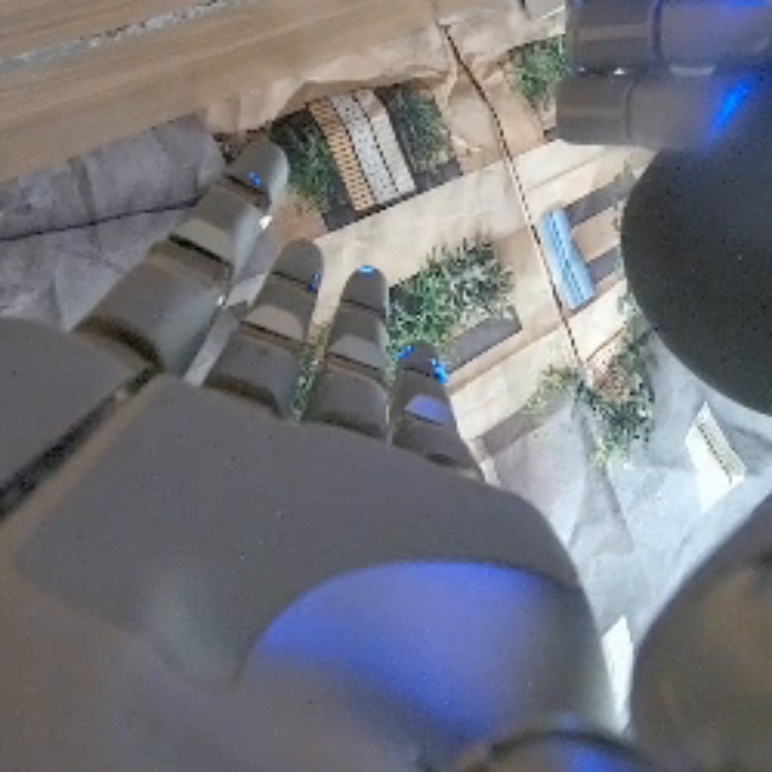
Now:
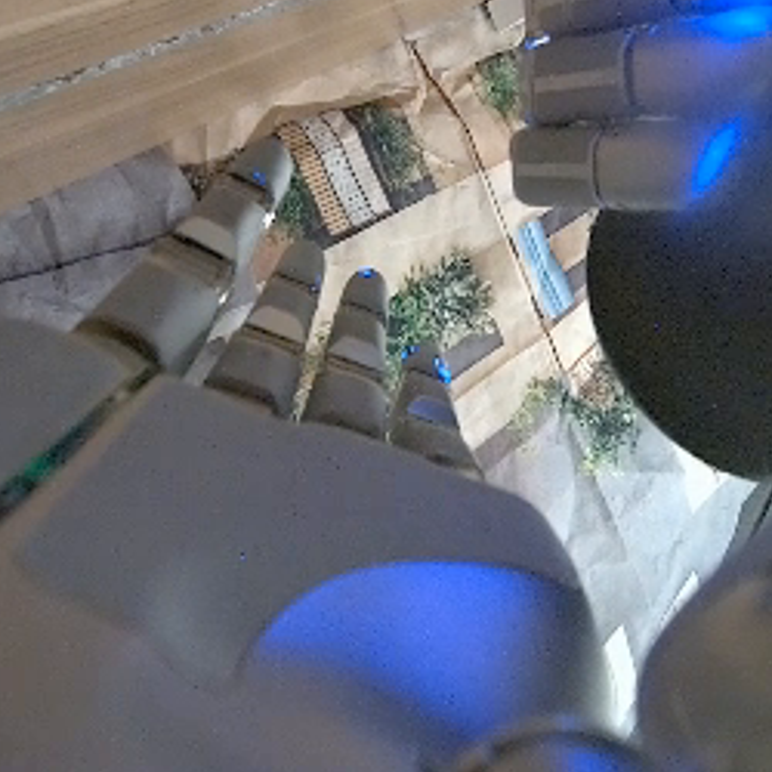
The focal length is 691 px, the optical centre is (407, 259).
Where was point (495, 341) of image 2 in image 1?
[513, 326]
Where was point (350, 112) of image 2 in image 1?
[380, 92]
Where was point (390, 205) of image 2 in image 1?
[415, 185]
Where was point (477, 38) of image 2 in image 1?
[510, 26]
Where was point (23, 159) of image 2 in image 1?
[64, 113]
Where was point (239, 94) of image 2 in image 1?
[274, 66]
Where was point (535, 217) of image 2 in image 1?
[560, 207]
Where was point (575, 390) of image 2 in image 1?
[591, 381]
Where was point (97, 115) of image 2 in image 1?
[136, 75]
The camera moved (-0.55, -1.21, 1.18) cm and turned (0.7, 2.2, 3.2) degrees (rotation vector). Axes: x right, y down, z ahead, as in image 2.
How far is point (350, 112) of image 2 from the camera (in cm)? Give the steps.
In image 1: (380, 92)
Lens distortion: small, but non-square pixels can throw off triangulation
Depth by eye ≈ 75.7 cm
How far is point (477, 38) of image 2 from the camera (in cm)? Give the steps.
In image 1: (510, 26)
Lens distortion: small, but non-square pixels can throw off triangulation
Depth by eye ≈ 90.2 cm
